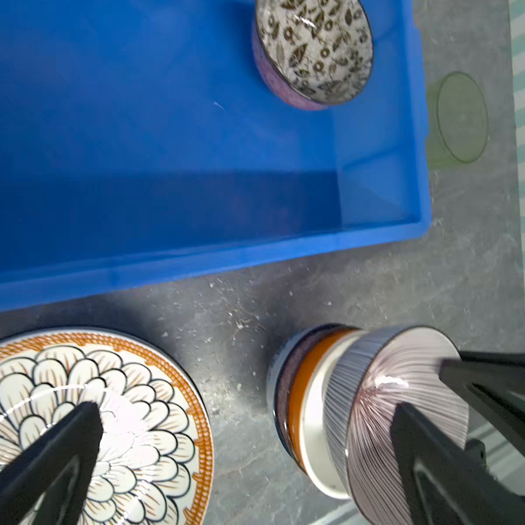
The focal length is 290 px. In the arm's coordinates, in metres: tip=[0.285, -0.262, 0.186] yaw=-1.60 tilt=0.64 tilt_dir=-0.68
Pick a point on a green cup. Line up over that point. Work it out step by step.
Green cup: pixel (458, 113)
Going straight down, the gripper lands at: (156, 323)
Error right in the picture ≈ 0.266 m
Error up in the picture ≈ 0.180 m
Picture right, in the arm's axes = (cos(yaw), sin(yaw)) = (cos(-1.60), sin(-1.60)) = (-0.029, -1.000)
Picture up, in the arm's axes = (-sin(yaw), cos(yaw)) = (1.000, -0.029)
Move = error right × picture right + error up × picture up = 0.266 × (-0.029, -1.000) + 0.180 × (1.000, -0.029) = (0.172, -0.271) m
Goal = tip + move = (0.285, -0.262) + (0.172, -0.271) = (0.457, -0.533) m
Distance to move = √(0.172² + (-0.271)²) = 0.321 m
Lined up already (within 0.02 m)? 0.321 ≥ 0.02, so no
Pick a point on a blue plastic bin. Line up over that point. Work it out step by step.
Blue plastic bin: pixel (58, 150)
Going straight down, the gripper lands at: (156, 323)
Error right in the picture ≈ -0.073 m
Error up in the picture ≈ 0.129 m
Picture right, in the arm's axes = (cos(yaw), sin(yaw)) = (cos(-1.60), sin(-1.60)) = (-0.029, -1.000)
Picture up, in the arm's axes = (-sin(yaw), cos(yaw)) = (1.000, -0.029)
Move = error right × picture right + error up × picture up = -0.073 × (-0.029, -1.000) + 0.129 × (1.000, -0.029) = (0.131, 0.069) m
Goal = tip + move = (0.285, -0.262) + (0.131, 0.069) = (0.416, -0.193) m
Distance to move = √(0.131² + 0.069²) = 0.148 m
Lined up already (within 0.02 m)? 0.148 ≥ 0.02, so no
